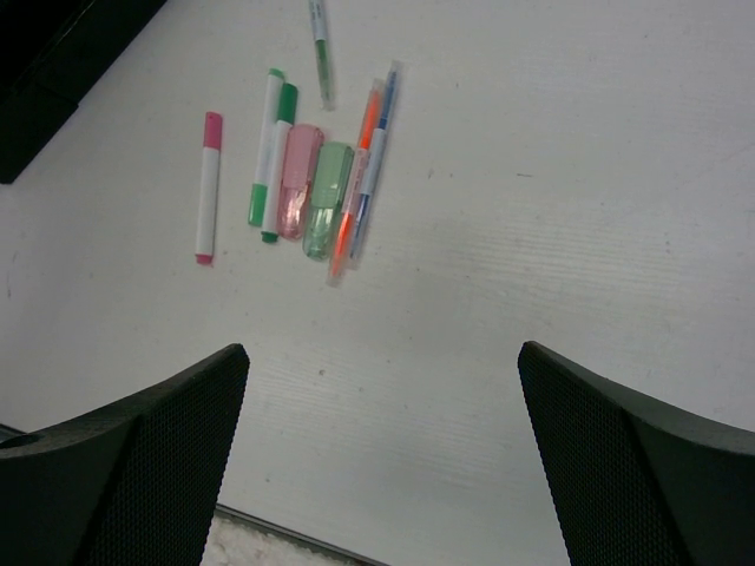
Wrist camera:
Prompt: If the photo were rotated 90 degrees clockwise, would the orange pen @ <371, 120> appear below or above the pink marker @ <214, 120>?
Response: below

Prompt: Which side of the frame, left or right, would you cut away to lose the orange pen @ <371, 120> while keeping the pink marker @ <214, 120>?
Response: right

